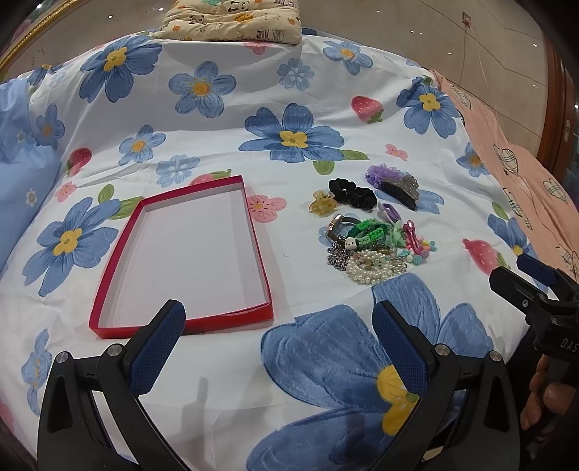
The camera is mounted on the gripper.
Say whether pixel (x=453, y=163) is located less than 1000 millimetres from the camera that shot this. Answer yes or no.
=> Yes
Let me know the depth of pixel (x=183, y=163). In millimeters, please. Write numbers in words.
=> Four hundred eighty-two millimetres
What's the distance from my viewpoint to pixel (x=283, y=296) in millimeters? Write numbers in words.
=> Two hundred thirty-five millimetres
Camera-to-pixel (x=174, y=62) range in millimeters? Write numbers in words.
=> Four hundred nine millimetres
